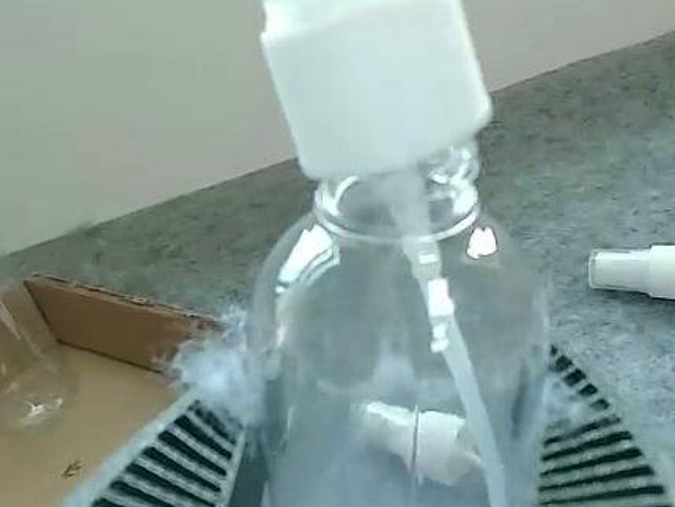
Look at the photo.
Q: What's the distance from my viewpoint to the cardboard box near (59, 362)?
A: approx. 32.9 centimeters
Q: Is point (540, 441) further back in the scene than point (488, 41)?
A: no
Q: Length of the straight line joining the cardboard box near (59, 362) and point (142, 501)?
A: approx. 25.8 centimeters
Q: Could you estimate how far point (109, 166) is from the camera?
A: approx. 45.1 centimeters
